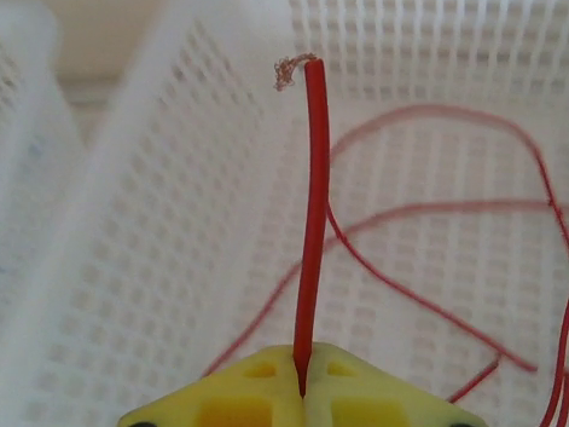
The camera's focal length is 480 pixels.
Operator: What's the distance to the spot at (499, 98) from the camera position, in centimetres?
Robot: That's 27.1 cm.
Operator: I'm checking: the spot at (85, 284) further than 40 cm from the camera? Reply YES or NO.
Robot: NO
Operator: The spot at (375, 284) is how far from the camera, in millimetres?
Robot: 253 mm from the camera.
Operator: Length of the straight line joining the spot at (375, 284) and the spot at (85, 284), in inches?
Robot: Roughly 5.6 in in a straight line.
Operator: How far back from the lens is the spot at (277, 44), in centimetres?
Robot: About 27.9 cm.
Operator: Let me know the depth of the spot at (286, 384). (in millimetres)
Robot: 76 mm, roughly.
